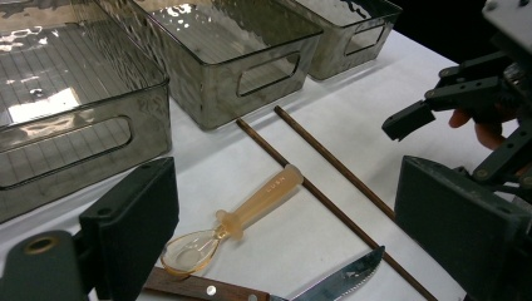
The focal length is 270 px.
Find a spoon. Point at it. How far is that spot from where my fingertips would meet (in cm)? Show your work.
Where the fingertips would meet: pixel (289, 168), depth: about 11.4 cm
Spoon: pixel (188, 251), depth: about 19.2 cm
Ahead = object depth - fingertip depth = 19.2 - 11.4 = 7.8 cm
Right of the fingertips: about -6.4 cm
Down from the fingertips: about 6.4 cm
Distance = sqrt(ahead^2 + right^2 + down^2) = sqrt(7.8^2 + (-6.4)^2 + 6.4^2) = 11.9 cm
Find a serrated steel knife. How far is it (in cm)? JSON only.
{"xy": [203, 289], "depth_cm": 17.3}
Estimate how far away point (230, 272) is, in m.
0.187
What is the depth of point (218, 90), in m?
0.237
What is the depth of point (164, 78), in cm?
19.6
